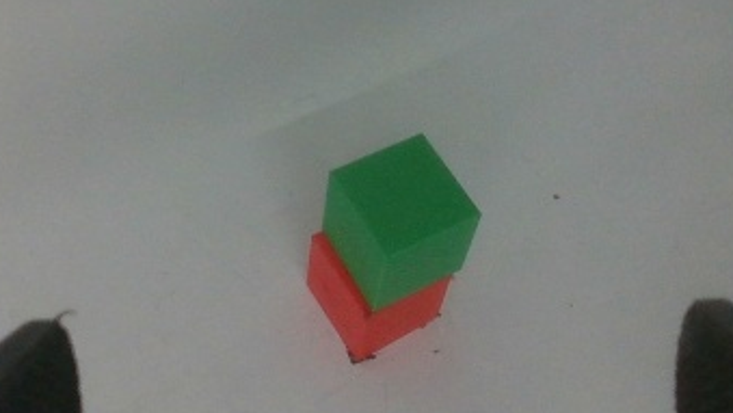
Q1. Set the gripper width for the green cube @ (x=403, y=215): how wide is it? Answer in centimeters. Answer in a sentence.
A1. The green cube @ (x=403, y=215) is approximately 6.4 centimeters in width.

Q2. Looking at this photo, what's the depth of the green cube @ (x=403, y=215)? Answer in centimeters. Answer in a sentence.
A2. Judging by eye, the green cube @ (x=403, y=215) is 42.3 centimeters from the camera.

